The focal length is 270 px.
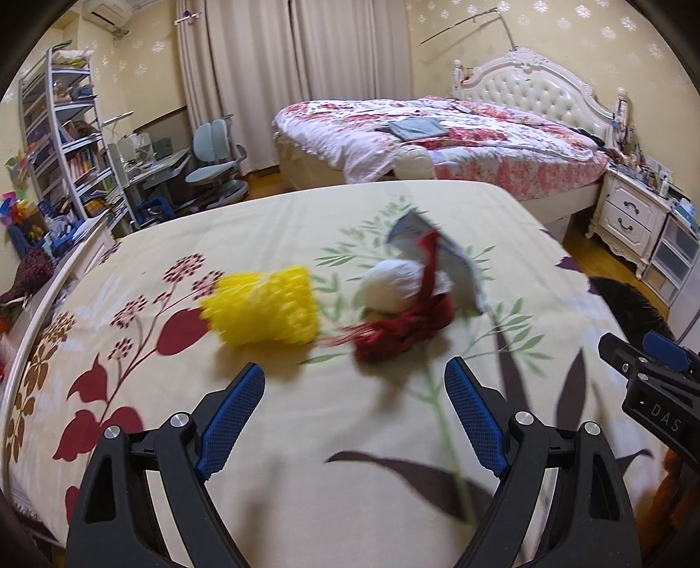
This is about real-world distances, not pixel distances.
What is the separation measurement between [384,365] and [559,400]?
0.122 meters

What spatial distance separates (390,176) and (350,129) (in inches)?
13.73

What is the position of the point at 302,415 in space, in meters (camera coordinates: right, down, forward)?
(-0.028, 0.070, 0.141)

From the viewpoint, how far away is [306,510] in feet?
0.327

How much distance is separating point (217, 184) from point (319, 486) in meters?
2.667

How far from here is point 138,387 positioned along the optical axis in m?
0.156

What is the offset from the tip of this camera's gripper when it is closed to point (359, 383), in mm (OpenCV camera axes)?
(5, 19, 23)

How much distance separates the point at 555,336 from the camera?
15.9cm

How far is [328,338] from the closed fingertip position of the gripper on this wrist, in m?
0.053

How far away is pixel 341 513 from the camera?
0.098 meters

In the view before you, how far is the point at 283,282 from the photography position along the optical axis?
157 millimetres

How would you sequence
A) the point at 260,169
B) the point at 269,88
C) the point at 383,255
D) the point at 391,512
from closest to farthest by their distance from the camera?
1. the point at 391,512
2. the point at 383,255
3. the point at 269,88
4. the point at 260,169

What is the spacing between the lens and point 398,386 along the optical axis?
5.89 inches

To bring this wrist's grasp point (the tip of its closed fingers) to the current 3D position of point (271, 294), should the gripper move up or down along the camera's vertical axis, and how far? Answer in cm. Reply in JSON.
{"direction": "up", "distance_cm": 3.4}

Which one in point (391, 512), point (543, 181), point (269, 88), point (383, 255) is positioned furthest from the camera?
point (269, 88)

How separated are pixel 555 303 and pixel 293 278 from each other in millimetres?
213

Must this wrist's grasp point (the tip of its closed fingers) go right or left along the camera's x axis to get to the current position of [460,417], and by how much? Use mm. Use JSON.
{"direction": "right", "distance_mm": 44}

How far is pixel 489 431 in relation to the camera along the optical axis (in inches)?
2.72

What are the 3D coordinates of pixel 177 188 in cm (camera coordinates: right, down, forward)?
(-173.4, -104.4, 211.5)

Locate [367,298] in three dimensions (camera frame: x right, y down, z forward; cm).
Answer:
(1.1, 0.3, 18.3)

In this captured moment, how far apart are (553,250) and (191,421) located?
0.339m

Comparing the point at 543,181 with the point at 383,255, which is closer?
the point at 383,255

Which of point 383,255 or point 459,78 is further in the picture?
point 459,78

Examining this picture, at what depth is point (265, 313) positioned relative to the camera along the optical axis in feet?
0.490

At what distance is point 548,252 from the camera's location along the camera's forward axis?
23.5 centimetres

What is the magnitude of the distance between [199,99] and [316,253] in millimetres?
2730

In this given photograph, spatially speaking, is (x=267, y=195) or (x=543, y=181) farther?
(x=267, y=195)
